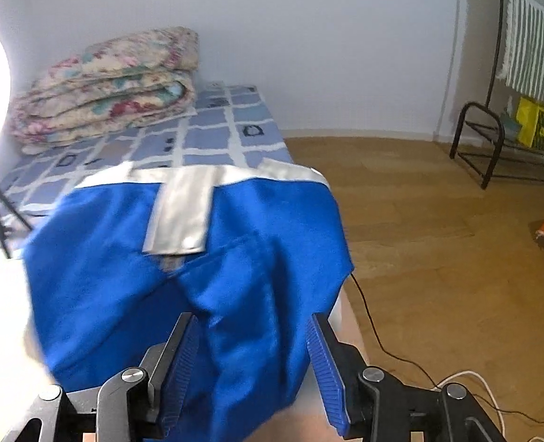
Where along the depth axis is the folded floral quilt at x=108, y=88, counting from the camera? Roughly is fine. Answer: 714 mm.
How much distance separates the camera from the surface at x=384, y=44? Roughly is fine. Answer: 1236 mm.
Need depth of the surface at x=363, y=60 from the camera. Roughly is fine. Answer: 1267 mm.
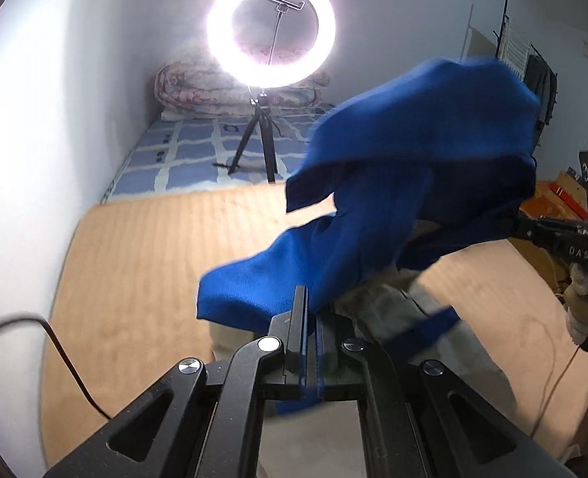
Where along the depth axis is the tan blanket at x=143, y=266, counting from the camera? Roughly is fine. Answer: 319 mm.
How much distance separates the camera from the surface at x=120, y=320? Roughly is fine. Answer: 250 mm.
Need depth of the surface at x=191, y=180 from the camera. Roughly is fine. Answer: 530 mm.
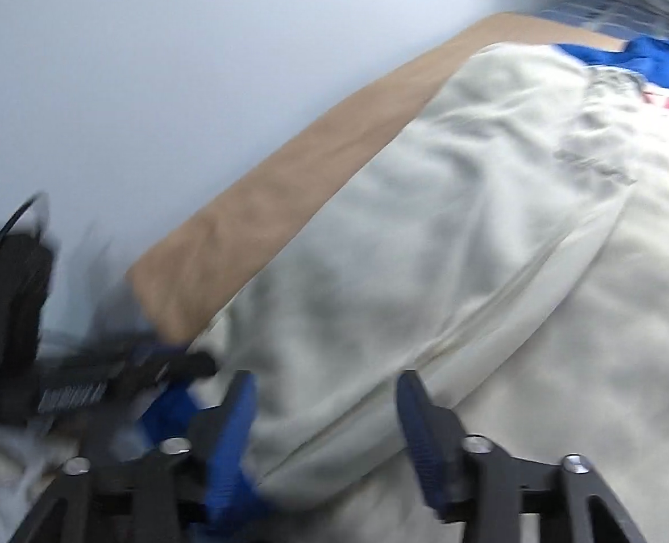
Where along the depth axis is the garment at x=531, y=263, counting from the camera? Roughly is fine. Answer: 176 mm.
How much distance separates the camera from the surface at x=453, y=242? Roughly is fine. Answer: 199 mm.
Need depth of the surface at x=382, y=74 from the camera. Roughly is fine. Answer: 356 mm.
